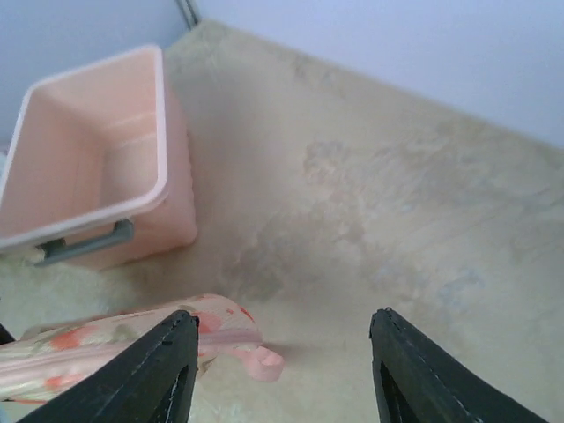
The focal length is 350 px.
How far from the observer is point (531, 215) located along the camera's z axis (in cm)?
41.8

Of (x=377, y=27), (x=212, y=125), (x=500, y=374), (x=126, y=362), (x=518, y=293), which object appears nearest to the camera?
(x=126, y=362)

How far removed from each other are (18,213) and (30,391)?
1.045 feet

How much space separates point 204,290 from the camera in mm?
449

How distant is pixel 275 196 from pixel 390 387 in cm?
42.7

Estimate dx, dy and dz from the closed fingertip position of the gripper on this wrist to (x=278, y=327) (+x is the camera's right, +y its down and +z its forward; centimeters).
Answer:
(-0.5, 10.6, 31.3)

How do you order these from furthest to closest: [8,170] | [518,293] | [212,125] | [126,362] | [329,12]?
1. [212,125]
2. [329,12]
3. [8,170]
4. [518,293]
5. [126,362]

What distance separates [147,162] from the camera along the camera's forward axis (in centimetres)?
58.1

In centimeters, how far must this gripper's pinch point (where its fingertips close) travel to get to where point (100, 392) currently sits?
4.9

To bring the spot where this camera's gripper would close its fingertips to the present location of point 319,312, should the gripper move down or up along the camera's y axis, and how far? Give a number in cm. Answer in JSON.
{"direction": "down", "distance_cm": 8.8}

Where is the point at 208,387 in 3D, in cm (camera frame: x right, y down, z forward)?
(-8.4, 20.1, 38.9)

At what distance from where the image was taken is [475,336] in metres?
0.36

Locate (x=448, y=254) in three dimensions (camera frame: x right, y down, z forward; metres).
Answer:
(0.201, 0.054, 0.414)

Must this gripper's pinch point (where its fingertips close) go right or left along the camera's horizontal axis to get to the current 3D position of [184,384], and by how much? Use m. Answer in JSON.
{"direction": "left", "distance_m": 0.025}

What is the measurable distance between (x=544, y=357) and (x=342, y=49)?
0.51 metres

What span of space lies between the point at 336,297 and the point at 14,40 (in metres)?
0.68

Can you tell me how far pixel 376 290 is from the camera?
408mm

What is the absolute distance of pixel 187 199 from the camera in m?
0.46

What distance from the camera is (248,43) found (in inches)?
27.85

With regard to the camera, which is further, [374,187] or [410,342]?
[374,187]

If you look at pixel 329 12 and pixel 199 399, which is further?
pixel 329 12

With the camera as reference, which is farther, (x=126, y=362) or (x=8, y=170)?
(x=8, y=170)

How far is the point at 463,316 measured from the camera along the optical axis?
1.233 feet

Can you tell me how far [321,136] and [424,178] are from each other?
16.9 centimetres

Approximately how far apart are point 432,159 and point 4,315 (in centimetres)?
64.8

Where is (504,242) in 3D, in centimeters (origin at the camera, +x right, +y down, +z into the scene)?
(26.5, 4.0, 40.8)

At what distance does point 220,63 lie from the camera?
691 mm
